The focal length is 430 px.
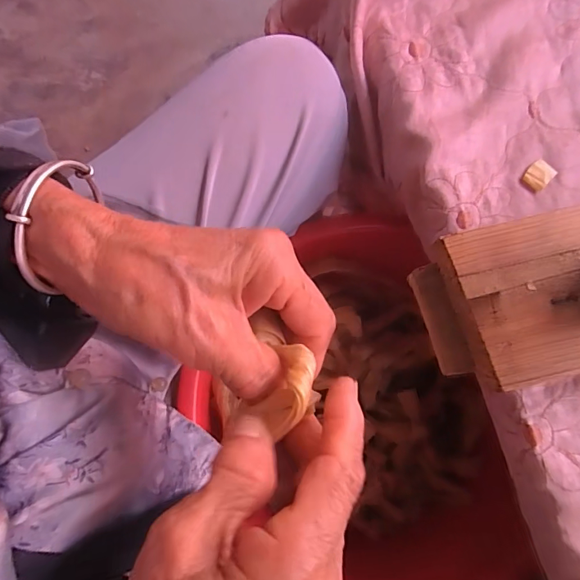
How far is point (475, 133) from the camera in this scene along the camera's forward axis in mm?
287

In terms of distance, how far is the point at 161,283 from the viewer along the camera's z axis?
156 millimetres

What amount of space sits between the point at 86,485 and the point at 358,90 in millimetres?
313

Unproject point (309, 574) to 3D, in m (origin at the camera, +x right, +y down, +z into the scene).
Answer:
(0.006, 0.086, 0.131)

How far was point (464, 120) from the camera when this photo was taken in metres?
0.29

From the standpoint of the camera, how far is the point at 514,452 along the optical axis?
10.56 inches

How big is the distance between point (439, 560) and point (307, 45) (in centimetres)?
43.2

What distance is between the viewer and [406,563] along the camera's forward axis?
38.0 cm

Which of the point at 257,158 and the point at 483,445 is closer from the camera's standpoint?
the point at 257,158

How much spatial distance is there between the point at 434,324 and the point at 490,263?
0.04m

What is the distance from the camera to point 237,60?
0.966 ft

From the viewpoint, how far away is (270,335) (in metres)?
0.19

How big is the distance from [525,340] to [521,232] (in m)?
0.06

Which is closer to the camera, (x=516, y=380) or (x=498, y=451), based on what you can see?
(x=516, y=380)

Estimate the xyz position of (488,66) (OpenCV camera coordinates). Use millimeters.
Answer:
(142, -160, 308)

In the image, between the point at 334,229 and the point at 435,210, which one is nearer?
the point at 435,210

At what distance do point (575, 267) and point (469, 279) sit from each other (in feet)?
0.19

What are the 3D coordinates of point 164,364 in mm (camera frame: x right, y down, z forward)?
(-85, 51, 293)

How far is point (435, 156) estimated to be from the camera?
284 mm

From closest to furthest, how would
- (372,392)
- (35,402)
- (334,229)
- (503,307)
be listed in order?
(35,402), (503,307), (334,229), (372,392)

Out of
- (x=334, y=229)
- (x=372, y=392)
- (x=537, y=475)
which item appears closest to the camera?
(x=537, y=475)

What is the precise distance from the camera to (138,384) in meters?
0.26

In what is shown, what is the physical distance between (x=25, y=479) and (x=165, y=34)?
2.482 feet
